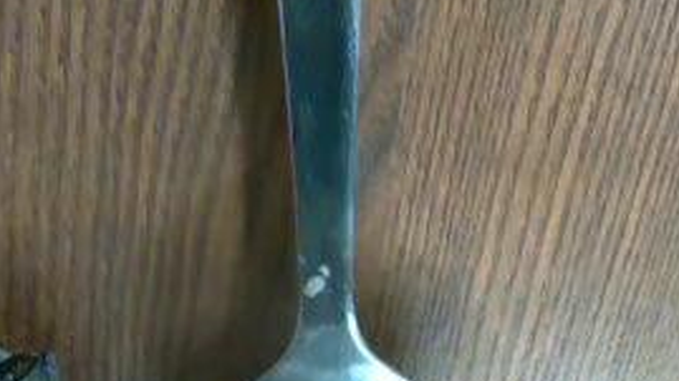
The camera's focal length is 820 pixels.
Judging by eye, the spot at 384,175 is 4.7 inches from the camera.
Relative to the camera, the spot at 142,377 sits at a depth of 5.3 inches.
The z-distance from the camera to the spot at 675,162 is 4.7 inches.
From the lens, the spot at 152,248 is about 4.9 inches away.
The spot at 137,349 lies at roughly 5.2 inches from the camera.
The depth of the spot at 223,102 is 4.5 inches.
Relative to the camera, the spot at 437,97 sits at a depth of 4.5 inches.
Measured in 3D, the distance from the spot at 142,377 to the spot at 223,102 is 1.9 inches.
